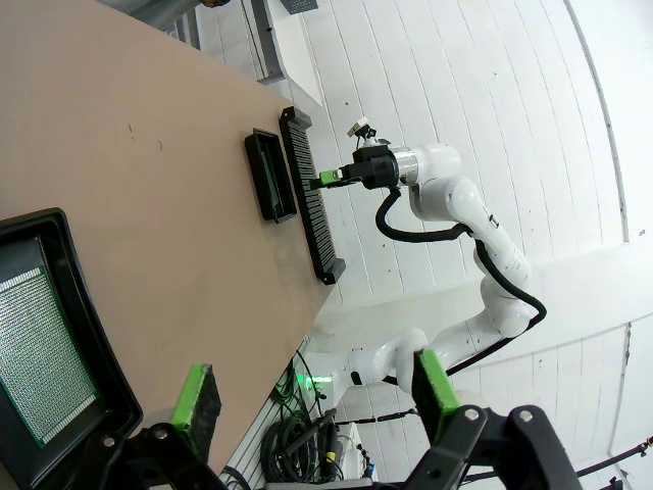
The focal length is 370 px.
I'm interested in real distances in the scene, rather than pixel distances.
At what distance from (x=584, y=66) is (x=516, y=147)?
30.14 inches

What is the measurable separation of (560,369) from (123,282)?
8.473ft

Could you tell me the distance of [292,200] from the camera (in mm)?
804

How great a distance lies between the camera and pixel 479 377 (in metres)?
2.17

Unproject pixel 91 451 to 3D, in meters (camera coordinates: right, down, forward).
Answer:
(-0.067, 0.058, 0.080)

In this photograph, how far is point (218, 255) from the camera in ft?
1.69

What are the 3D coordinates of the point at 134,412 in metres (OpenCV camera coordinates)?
(-0.160, 0.136, 0.259)

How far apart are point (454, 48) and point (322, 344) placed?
6.415 feet

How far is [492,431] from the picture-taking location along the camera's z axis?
0.300 ft

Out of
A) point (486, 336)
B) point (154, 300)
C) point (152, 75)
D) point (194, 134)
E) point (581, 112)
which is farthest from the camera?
point (581, 112)

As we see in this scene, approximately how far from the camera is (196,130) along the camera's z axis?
19.84 inches

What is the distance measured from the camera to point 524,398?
213.3 centimetres

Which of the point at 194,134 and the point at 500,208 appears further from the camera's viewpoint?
the point at 500,208

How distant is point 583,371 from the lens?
200.6cm

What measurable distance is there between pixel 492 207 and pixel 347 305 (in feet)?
3.40

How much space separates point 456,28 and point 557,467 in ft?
7.67

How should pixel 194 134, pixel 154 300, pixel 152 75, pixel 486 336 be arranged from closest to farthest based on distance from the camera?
1. pixel 154 300
2. pixel 152 75
3. pixel 194 134
4. pixel 486 336

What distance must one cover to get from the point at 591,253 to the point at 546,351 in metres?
0.69

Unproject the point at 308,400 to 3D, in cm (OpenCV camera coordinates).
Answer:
(-5.2, 45.4, 105.3)

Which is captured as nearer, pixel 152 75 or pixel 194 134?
pixel 152 75

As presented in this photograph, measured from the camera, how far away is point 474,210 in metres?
0.70

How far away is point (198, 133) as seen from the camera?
0.51 metres

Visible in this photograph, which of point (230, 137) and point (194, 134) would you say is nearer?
point (194, 134)
